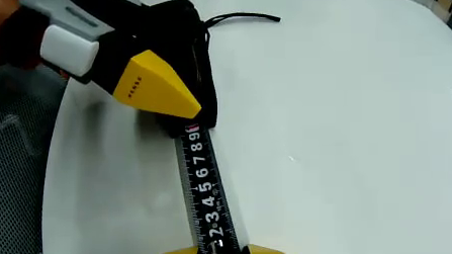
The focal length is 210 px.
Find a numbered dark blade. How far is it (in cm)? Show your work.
Position in the image: (206, 204)
Endpoints: (186, 202), (223, 191)
Size in the image = sqrt((223 - 186)**2 + (202 - 191)**2) = 39 px
True size ~ 2.3 cm
Distance = focal length * true size / size in the image = 210 * 2.3 / 39 = 12.4 cm
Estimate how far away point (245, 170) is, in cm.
15.3
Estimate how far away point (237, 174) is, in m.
0.15
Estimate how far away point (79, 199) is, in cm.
14.4
